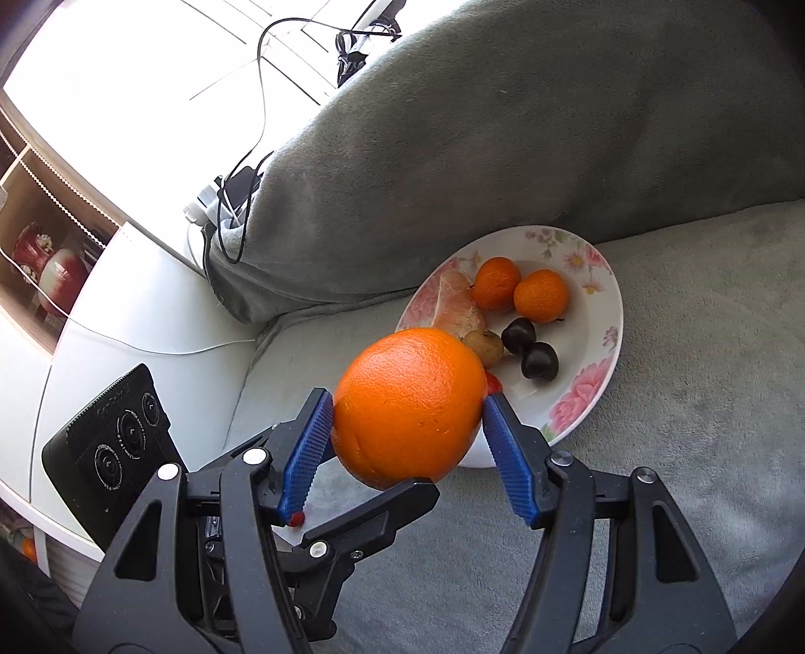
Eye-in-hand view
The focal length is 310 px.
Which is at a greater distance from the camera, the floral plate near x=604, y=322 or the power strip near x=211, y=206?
The power strip is the farther one.
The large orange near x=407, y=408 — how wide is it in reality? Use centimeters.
It measures about 5.7 cm.
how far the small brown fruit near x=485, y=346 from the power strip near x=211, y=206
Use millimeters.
I get 414 mm.
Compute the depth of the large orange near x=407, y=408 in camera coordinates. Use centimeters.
The large orange near x=407, y=408 sits about 10.3 cm away.
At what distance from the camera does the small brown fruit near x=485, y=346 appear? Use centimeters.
It's 18.7 cm away.
